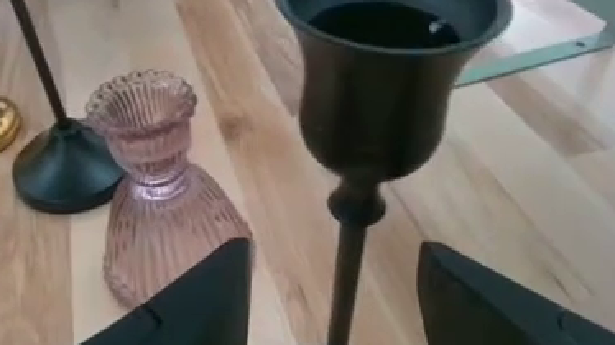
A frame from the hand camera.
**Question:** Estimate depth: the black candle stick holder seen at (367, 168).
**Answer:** About 8.3 cm

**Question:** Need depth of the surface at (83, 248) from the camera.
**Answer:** About 25.0 cm

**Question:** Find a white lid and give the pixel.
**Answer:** Not in frame

